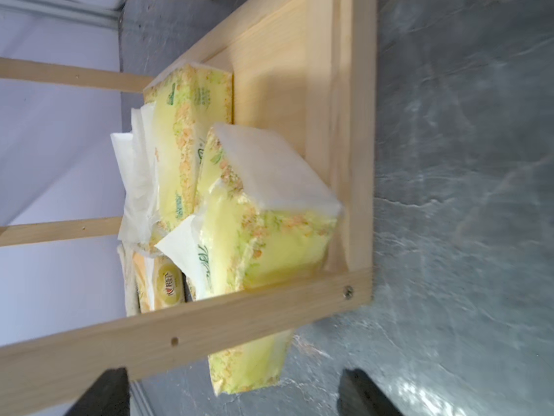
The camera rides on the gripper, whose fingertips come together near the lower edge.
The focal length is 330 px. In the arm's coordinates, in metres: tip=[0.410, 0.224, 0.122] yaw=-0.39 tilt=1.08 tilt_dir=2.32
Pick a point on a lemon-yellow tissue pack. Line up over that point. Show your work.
Lemon-yellow tissue pack: pixel (254, 237)
Spot straight below the gripper: (440, 312)
Gap right in the picture ≈ -0.037 m
Gap up in the picture ≈ 0.033 m
Picture right, in the arm's axes = (cos(yaw), sin(yaw)) = (cos(-0.39), sin(-0.39)) = (0.925, -0.380)
Picture up, in the arm's axes = (-sin(yaw), cos(yaw)) = (0.380, 0.925)
Move = gap right · picture right + gap up · picture up = -0.037 · (0.925, -0.380) + 0.033 · (0.380, 0.925) = (-0.022, 0.045) m
Goal = tip + move = (0.410, 0.224) + (-0.022, 0.045) = (0.388, 0.269) m
Length of the move = √((-0.022)² + 0.045²) = 0.050 m
Already lined up (within 0.02 m)? 0.050 ≥ 0.02, so no
